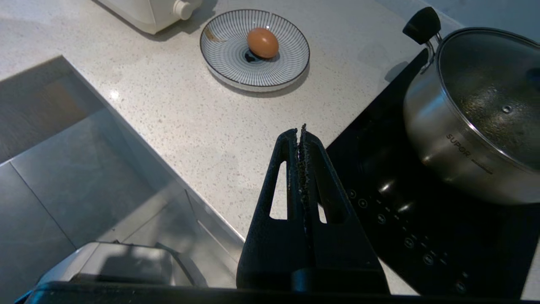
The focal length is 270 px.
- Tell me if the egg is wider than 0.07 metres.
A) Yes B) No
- B
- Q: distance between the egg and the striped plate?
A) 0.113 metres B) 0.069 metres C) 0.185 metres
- B
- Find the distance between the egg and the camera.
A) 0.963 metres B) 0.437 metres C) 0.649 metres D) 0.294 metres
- B
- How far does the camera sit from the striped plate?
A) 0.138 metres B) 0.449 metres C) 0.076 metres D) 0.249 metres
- B
